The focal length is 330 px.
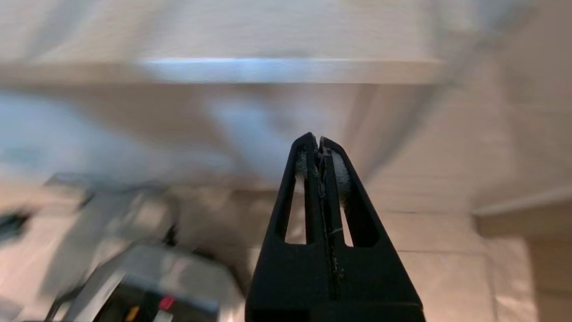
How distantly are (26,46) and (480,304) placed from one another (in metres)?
1.300

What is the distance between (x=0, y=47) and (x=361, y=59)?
341 mm

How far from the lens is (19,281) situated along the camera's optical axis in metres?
1.121

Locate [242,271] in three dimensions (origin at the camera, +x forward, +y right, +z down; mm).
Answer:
(1106, -148, 376)

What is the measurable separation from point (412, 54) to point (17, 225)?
141.6 centimetres

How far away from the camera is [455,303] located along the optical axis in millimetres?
1061

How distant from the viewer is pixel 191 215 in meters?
1.179

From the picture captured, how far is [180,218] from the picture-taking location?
1175mm

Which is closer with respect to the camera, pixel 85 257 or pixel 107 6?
pixel 107 6

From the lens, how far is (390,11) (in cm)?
30.7

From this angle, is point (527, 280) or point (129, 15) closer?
point (129, 15)

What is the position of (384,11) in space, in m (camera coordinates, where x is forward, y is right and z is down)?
(0.307, 0.093, -0.141)

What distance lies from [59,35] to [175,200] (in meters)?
0.942

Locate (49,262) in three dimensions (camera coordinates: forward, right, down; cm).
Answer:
(113.8, -83.5, 35.7)

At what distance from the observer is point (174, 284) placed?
0.852 m

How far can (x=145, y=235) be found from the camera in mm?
1157

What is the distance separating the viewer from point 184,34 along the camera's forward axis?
0.999ft

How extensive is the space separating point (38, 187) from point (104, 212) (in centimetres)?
28.0

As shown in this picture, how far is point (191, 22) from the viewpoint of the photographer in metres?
0.308

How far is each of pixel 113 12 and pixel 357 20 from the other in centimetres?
23.6
